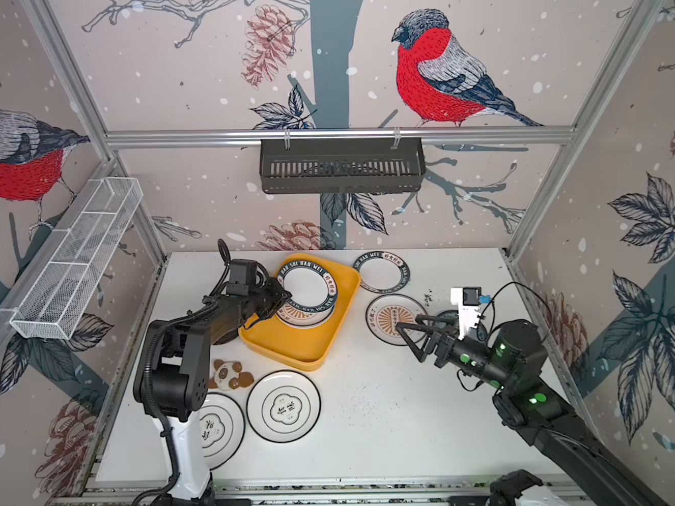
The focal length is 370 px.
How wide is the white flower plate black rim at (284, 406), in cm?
17.2
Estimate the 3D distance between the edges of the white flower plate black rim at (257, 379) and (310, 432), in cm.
18.1
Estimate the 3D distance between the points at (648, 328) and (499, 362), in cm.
41.3
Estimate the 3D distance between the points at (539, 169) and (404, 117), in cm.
42.5
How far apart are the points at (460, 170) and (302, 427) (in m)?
0.809
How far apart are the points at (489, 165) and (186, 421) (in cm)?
98.9
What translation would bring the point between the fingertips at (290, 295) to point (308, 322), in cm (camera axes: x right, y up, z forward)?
5.0, -7.5, 1.5
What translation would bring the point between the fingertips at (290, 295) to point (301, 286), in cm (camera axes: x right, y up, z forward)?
2.5, 2.5, 9.2
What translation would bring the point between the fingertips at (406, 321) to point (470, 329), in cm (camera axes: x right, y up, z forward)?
9.5, -0.8, -6.5
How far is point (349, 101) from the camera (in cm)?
91.3
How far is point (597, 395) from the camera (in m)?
0.905
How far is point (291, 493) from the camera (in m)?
0.800
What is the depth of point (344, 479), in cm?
80.9
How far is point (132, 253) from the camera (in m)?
1.121
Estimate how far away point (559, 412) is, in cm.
54.2
